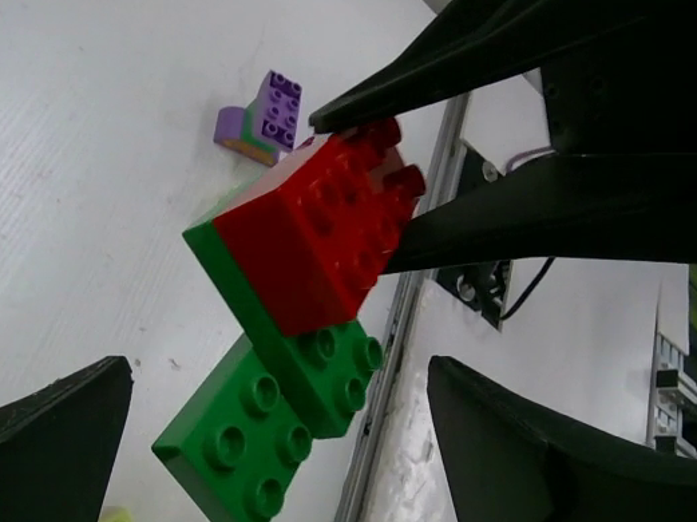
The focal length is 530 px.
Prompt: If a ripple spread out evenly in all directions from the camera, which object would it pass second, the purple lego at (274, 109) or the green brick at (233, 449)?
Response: The purple lego.

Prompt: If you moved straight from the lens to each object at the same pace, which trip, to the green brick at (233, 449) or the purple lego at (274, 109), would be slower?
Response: The purple lego.

